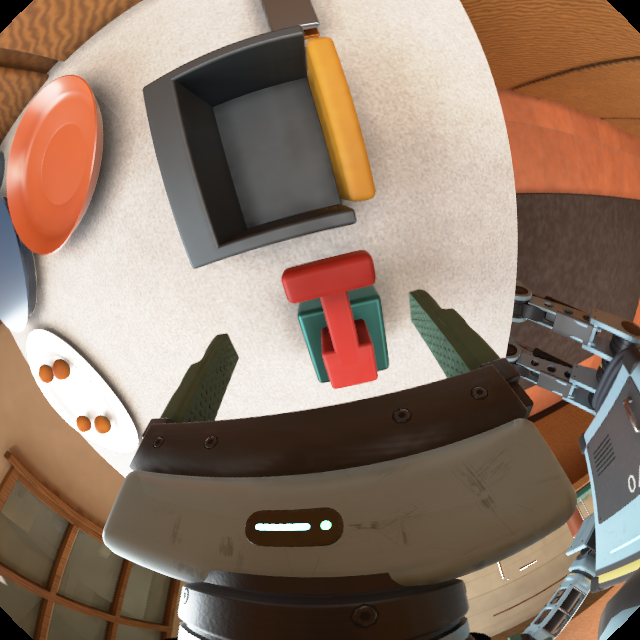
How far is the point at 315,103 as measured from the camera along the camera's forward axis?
0.191 meters

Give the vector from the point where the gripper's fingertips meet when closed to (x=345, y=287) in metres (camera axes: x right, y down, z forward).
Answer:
(0.017, -0.025, 0.009)

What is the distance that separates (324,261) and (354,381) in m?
0.110

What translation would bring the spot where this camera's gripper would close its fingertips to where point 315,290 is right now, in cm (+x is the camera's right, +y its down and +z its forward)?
(-0.2, -2.3, 0.9)

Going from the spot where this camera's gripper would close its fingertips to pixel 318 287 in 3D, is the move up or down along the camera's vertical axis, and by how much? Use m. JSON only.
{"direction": "up", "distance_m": 0.024}

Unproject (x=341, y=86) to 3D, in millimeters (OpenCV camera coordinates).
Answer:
(15, -164, 130)

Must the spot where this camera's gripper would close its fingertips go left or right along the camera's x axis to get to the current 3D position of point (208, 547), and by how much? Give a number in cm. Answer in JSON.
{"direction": "left", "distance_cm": 2.1}

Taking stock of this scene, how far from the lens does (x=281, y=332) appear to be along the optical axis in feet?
1.063

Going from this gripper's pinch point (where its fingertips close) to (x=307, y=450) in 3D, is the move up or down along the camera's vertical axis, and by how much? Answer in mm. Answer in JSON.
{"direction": "down", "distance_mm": 26}

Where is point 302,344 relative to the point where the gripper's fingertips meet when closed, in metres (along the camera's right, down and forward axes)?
(-0.022, 0.028, 0.180)

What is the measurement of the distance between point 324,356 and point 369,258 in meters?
0.088

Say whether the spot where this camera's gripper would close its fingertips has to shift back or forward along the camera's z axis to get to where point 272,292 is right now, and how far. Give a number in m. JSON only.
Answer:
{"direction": "forward", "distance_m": 0.146}

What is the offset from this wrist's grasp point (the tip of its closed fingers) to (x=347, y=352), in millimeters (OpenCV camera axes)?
(23, 22, 50)

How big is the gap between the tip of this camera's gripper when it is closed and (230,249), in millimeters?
91

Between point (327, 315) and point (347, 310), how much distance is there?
15mm

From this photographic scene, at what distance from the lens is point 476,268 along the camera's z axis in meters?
0.285

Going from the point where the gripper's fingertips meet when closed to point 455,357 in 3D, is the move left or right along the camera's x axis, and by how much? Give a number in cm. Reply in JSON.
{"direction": "right", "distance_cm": 5.3}

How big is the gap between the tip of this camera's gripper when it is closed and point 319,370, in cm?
12.2

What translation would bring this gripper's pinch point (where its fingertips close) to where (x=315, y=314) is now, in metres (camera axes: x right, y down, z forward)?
(-0.003, -0.009, 0.082)

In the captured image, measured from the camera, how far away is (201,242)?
0.177m
